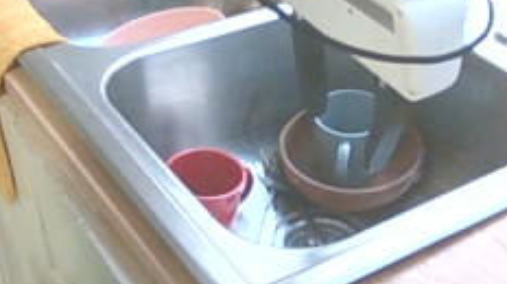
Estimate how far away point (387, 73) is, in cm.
57.7
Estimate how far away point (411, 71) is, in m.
0.546
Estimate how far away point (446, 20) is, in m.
0.535
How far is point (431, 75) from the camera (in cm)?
54.8
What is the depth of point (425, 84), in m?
0.550
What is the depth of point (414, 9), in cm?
52.2
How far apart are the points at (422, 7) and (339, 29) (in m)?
0.098
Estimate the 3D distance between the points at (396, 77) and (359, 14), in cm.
5.2
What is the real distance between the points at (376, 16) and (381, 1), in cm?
1.1
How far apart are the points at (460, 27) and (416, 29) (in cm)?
3.5
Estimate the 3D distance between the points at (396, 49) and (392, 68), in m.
0.016
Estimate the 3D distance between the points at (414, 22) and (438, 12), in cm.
1.8
